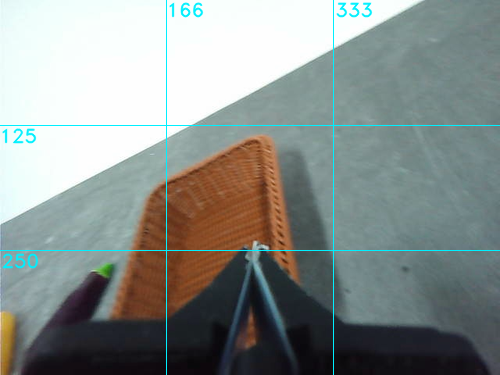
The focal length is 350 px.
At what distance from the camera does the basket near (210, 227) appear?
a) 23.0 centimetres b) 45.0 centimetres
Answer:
b) 45.0 centimetres
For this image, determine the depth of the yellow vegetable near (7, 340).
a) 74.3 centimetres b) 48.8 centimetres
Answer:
b) 48.8 centimetres
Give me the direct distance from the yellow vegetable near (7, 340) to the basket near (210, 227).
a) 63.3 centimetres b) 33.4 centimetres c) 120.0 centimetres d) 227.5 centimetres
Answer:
b) 33.4 centimetres
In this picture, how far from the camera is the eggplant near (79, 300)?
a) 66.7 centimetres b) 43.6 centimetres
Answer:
b) 43.6 centimetres
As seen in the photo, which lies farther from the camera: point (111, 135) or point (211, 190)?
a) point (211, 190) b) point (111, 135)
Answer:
b) point (111, 135)
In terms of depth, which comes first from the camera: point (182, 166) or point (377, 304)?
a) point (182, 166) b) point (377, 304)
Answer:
b) point (377, 304)
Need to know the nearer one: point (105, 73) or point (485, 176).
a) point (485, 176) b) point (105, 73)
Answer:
a) point (485, 176)
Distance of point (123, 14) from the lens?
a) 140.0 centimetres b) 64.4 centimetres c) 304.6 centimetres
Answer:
b) 64.4 centimetres
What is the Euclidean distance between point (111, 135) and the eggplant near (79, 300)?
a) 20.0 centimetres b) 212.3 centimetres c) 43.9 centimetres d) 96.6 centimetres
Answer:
c) 43.9 centimetres
